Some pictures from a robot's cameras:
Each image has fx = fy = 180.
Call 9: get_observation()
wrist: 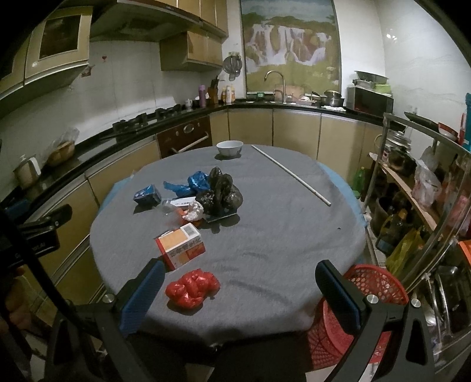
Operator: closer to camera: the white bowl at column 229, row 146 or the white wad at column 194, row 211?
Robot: white wad
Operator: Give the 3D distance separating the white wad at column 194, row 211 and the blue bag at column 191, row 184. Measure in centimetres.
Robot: 13.4
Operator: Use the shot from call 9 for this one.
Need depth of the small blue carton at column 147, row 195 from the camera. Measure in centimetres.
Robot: 46.2
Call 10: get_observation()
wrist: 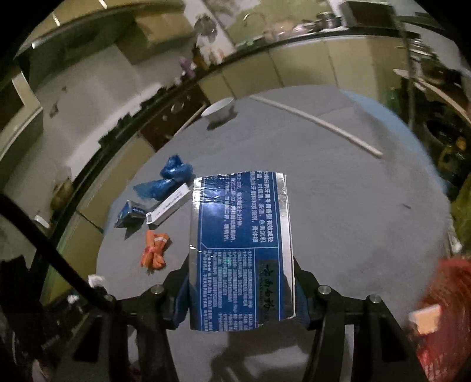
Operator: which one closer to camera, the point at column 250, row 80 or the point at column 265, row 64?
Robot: point at column 265, row 64
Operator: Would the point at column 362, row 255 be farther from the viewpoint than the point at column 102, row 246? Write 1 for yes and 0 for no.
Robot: 0
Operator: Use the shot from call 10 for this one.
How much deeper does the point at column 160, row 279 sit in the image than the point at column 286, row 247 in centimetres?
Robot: 17.0
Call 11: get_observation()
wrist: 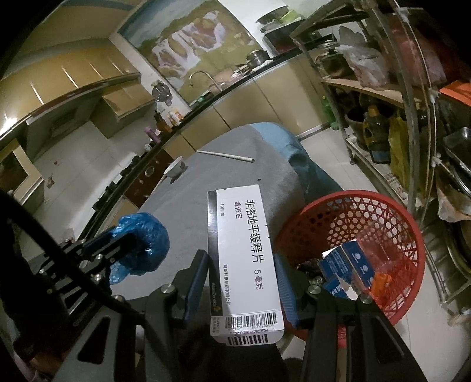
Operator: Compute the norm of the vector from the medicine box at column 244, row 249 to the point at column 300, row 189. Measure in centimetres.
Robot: 21.4
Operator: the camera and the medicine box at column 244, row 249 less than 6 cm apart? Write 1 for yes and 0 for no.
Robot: 0
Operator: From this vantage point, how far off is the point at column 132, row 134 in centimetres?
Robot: 173.5
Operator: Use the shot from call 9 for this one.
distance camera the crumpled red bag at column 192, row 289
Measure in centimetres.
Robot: 25.8
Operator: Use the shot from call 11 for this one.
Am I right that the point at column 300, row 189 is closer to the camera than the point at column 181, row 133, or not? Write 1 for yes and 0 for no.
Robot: 1
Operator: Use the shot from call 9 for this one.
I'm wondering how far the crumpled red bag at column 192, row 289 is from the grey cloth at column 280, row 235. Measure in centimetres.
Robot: 21.3
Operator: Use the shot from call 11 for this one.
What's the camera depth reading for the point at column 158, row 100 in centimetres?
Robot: 180.7
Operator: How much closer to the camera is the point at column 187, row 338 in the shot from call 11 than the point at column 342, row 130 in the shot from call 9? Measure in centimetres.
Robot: 104.0
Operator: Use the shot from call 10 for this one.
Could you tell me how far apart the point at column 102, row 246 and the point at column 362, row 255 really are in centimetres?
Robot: 62.6
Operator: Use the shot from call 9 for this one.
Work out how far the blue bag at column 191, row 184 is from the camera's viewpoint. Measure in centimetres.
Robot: 49.3
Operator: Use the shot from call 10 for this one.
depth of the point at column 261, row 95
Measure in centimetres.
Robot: 57.9
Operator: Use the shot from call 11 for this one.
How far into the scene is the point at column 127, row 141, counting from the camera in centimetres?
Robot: 165.0
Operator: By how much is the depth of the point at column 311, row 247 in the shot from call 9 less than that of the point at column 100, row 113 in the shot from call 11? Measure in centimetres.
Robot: 86.4
